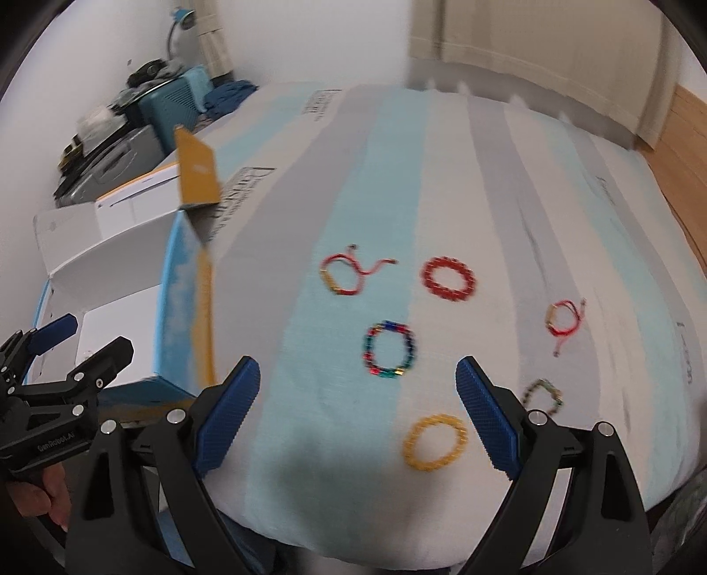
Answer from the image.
camera to the point at (x=260, y=228) distance pls
Answer in a sentence.
=> From the look of it, the point at (x=260, y=228) is 43.6 centimeters from the camera.
How far is the point at (x=460, y=372) from me, looking through this camera? Answer in a sentence.
=> In camera coordinates, the point at (x=460, y=372) has a depth of 11.0 centimeters.
Need depth of the point at (x=448, y=153) from the camera. Answer in a sentence.
=> Relative to the camera, the point at (x=448, y=153) sits at a depth of 59.6 centimeters.
